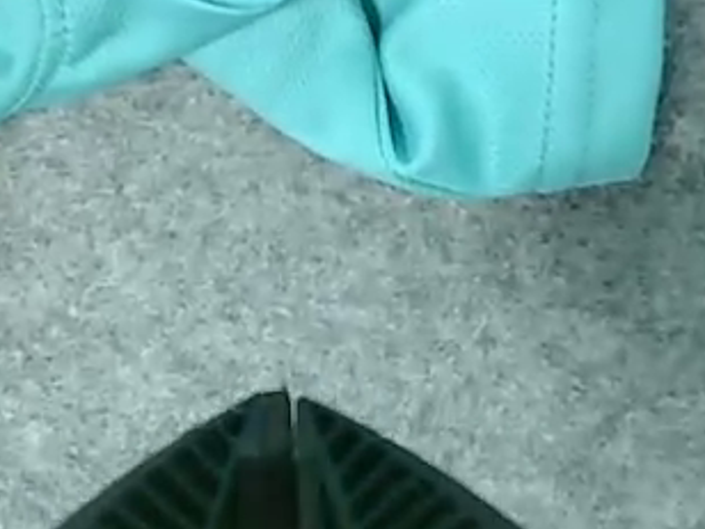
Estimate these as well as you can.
shallower of the surface at (21, 395) and the surface at (227, 33)	The surface at (227, 33).
depth diff the surface at (589, 230) - the surface at (607, 17)	0.026 m.
direct distance the surface at (310, 175)–the surface at (30, 376)	0.072 m.
true distance the surface at (607, 17) to the surface at (227, 33)	0.064 m.
the surface at (30, 376) observed depth	0.212 m.
camera depth of the surface at (310, 175)	0.197 m.
depth of the surface at (136, 97)	0.200 m.
